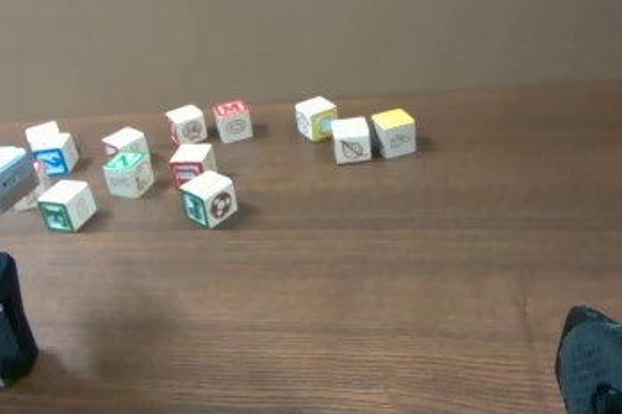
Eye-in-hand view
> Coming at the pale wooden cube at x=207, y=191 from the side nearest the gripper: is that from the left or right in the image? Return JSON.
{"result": "right"}
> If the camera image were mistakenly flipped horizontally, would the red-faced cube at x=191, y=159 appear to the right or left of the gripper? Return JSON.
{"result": "right"}
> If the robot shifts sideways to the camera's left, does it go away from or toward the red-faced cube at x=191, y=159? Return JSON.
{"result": "toward"}
